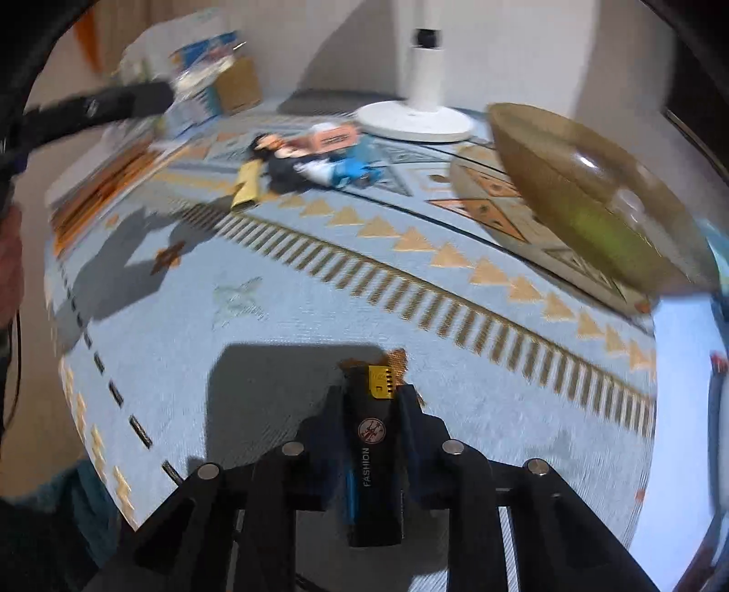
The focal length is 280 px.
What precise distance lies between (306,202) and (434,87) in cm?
26.5

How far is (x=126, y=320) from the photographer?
15.6cm

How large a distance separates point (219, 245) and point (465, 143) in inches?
11.65

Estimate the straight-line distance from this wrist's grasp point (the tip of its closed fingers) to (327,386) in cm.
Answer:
2.1

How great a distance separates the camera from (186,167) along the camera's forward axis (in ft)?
0.944

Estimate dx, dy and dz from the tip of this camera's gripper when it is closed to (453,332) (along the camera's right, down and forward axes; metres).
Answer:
(0.045, -0.031, 0.015)

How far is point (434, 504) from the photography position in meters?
0.063

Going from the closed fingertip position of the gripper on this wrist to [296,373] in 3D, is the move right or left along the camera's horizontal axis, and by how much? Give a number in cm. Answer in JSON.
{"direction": "left", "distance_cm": 3.5}

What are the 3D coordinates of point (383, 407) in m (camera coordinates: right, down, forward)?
(0.007, 0.035, 0.110)

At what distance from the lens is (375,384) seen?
0.117 metres

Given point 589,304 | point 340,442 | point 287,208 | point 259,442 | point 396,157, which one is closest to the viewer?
point 340,442

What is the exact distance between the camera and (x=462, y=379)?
0.131 meters

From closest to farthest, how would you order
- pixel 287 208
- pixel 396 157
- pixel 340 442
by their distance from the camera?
pixel 340 442
pixel 287 208
pixel 396 157

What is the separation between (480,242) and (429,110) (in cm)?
26.2

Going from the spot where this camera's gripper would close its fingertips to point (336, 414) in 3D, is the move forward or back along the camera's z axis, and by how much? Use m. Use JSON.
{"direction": "back", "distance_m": 0.032}

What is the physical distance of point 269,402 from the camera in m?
0.127

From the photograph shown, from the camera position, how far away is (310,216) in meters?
0.200

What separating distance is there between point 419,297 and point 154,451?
0.576ft

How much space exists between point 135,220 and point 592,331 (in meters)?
0.445

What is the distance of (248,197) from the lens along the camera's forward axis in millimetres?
207

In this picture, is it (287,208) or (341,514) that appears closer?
(341,514)

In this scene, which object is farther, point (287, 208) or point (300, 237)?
point (287, 208)

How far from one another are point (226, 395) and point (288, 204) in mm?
158

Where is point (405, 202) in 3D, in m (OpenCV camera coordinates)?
(0.031, -0.094, 0.206)

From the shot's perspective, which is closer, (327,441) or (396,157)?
(327,441)

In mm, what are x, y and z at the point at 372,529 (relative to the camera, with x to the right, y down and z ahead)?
(2, 75, 81)

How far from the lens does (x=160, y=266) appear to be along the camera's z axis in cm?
18.3
